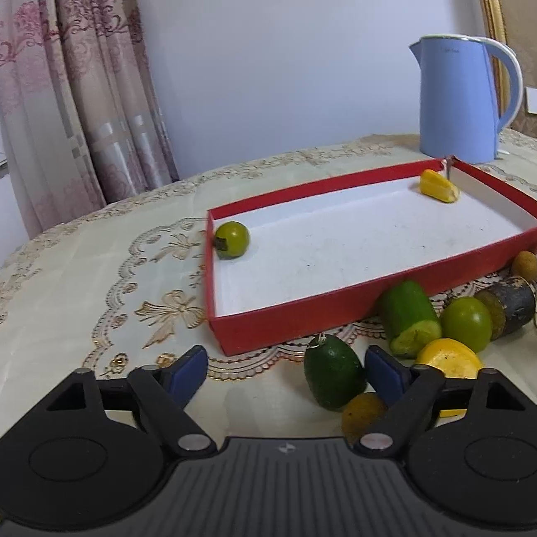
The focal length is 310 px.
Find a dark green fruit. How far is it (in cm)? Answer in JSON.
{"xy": [333, 370], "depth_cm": 13.2}
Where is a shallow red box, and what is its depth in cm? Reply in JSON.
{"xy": [241, 293], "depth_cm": 25.3}
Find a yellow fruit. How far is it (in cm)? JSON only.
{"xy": [435, 184], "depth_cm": 32.5}
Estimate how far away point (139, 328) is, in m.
0.239
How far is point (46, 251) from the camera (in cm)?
44.3
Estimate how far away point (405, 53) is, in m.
0.915
